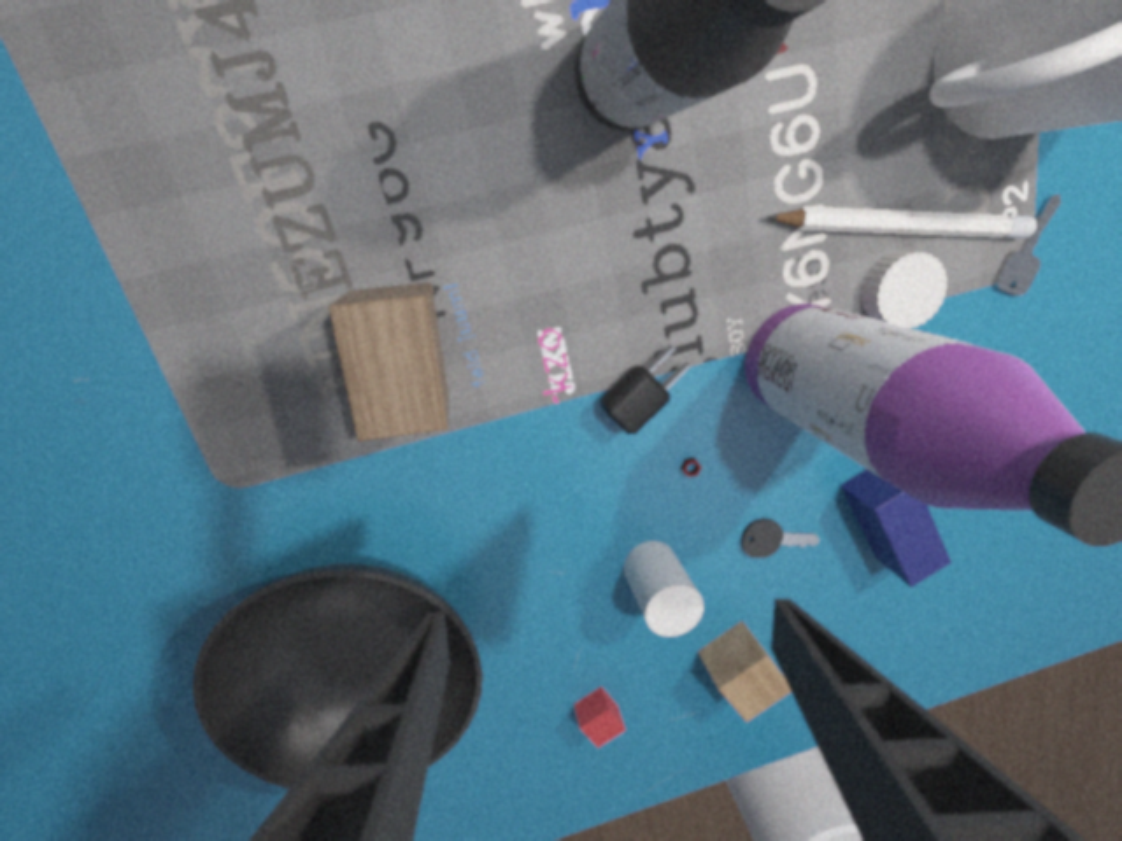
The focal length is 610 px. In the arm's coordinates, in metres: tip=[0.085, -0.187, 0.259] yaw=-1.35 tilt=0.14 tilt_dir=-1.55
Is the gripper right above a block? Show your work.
Block: pixel (391, 360)
Spot straight below the gripper: (524, 396)
Gap right in the image ~ -0.057 m
Gap up in the image ~ 0.034 m
Image right, in the arm's axes = (cos(yaw), sin(yaw)) = (cos(-1.35), sin(-1.35)) = (0.219, -0.976)
Image up, in the arm's axes = (-sin(yaw), cos(yaw)) = (0.976, 0.219)
Move = gap right * image right + gap up * image up = -0.057 * (0.219, -0.976) + 0.034 * (0.976, 0.219) = (0.021, 0.063) m
Goal = tip + move = (0.085, -0.187) + (0.021, 0.063) = (0.106, -0.124) m
Length of the move = sqrt(0.021**2 + 0.063**2) = 0.066 m
Lined up (within 0.02 m)? 0.066 >= 0.02, so no
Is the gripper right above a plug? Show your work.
Plug: pixel (640, 395)
Spot straight below the gripper: (524, 396)
Gap right in the image ~ 0.055 m
Gap up in the image ~ 0.002 m
Image right, in the arm's axes = (cos(yaw), sin(yaw)) = (cos(-1.35), sin(-1.35)) = (0.219, -0.976)
Image up, in the arm's axes = (-sin(yaw), cos(yaw)) = (0.976, 0.219)
Move = gap right * image right + gap up * image up = 0.055 * (0.219, -0.976) + 0.002 * (0.976, 0.219) = (0.014, -0.053) m
Goal = tip + move = (0.085, -0.187) + (0.014, -0.053) = (0.099, -0.240) m
Length of the move = sqrt(0.014**2 + (-0.053)**2) = 0.055 m
Lined up (within 0.02 m)? 0.055 >= 0.02, so no
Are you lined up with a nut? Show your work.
Nut: pixel (695, 470)
Spot straight below the gripper: (524, 396)
Gap right in the image ~ 0.091 m
Gap up in the image ~ -0.050 m
Image right, in the arm's axes = (cos(yaw), sin(yaw)) = (cos(-1.35), sin(-1.35)) = (0.219, -0.976)
Image up, in the arm's axes = (-sin(yaw), cos(yaw)) = (0.976, 0.219)
Move = gap right * image right + gap up * image up = 0.091 * (0.219, -0.976) + (-0.050) * (0.976, 0.219) = (-0.029, -0.100) m
Goal = tip + move = (0.085, -0.187) + (-0.029, -0.100) = (0.056, -0.287) m
Length of the move = sqrt((-0.029)**2 + (-0.100)**2) = 0.104 m
Lined up (within 0.02 m)? 0.104 >= 0.02, so no
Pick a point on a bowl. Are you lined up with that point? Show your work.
Bowl: pixel (319, 664)
Spot straight below the gripper: (524, 396)
Gap right in the image ~ -0.123 m
Gap up in the image ~ -0.146 m
Image right, in the arm's axes = (cos(yaw), sin(yaw)) = (cos(-1.35), sin(-1.35)) = (0.219, -0.976)
Image up, in the arm's axes = (-sin(yaw), cos(yaw)) = (0.976, 0.219)
Move = gap right * image right + gap up * image up = -0.123 * (0.219, -0.976) + (-0.146) * (0.976, 0.219) = (-0.169, 0.088) m
Goal = tip + move = (0.085, -0.187) + (-0.169, 0.088) = (-0.084, -0.099) m
Length of the move = sqrt((-0.169)**2 + 0.088**2) = 0.191 m
Lined up (within 0.02 m)? 0.191 >= 0.02, so no
